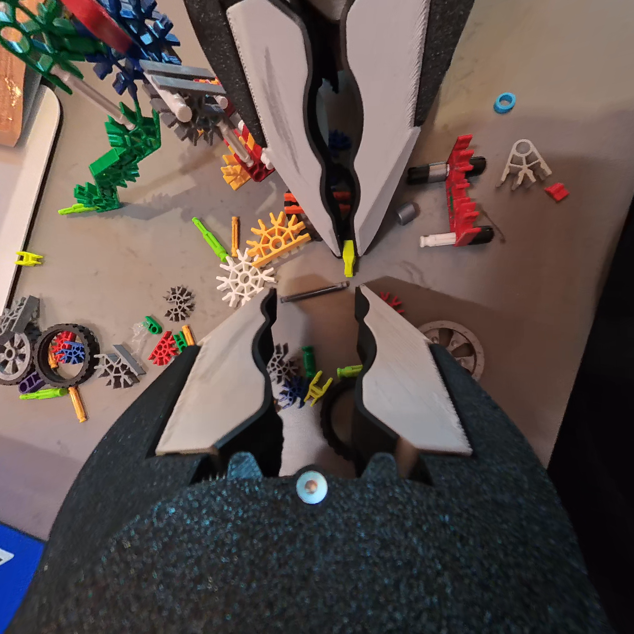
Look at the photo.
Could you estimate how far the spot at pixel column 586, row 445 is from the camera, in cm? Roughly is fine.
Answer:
About 12 centimeters.
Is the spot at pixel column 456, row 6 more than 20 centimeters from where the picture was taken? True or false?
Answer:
False.
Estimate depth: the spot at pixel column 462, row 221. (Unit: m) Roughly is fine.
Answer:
About 0.13 meters.
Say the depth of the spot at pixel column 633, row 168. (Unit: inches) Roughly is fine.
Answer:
About 5 inches.
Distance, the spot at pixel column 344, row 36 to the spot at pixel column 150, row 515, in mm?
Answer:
About 136 millimeters.
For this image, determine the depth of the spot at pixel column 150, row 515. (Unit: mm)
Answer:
About 47 millimeters.
